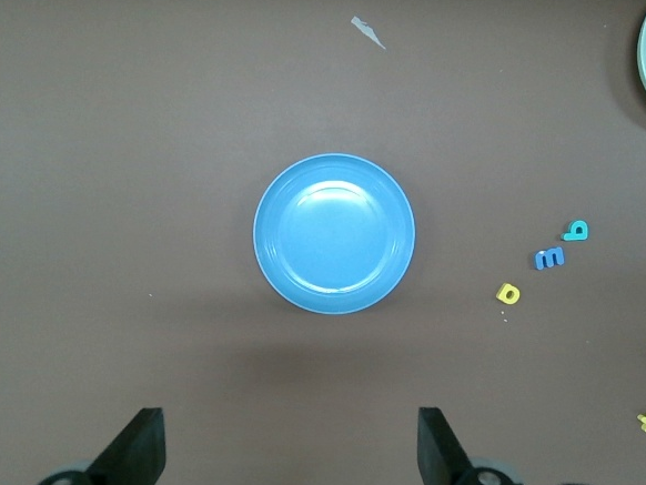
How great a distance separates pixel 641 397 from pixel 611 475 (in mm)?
118

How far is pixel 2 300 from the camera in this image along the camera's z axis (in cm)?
54.7

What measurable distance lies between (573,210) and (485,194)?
0.12 meters

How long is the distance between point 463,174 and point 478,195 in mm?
34

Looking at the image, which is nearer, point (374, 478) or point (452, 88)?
point (452, 88)

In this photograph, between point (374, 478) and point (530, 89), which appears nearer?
point (530, 89)

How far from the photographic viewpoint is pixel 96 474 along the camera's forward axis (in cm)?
11.1

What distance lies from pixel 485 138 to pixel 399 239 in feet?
0.55

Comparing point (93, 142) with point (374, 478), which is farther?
point (374, 478)

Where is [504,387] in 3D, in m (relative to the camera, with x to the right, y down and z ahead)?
(0.245, 0.197, 0.575)

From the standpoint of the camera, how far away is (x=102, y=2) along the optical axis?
0.52 metres

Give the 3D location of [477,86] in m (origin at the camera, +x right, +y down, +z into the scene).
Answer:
(0.193, -0.195, 0.540)

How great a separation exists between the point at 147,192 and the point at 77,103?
13.6 centimetres

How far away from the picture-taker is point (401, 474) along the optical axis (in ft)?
1.91

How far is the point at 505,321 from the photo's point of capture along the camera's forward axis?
56.7 cm

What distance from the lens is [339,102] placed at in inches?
21.17

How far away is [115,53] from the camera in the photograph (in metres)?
0.53

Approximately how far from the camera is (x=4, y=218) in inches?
21.21

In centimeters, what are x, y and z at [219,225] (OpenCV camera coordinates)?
(-13.2, -2.1, 54.7)

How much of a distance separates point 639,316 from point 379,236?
1.213ft

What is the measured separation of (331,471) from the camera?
578 mm
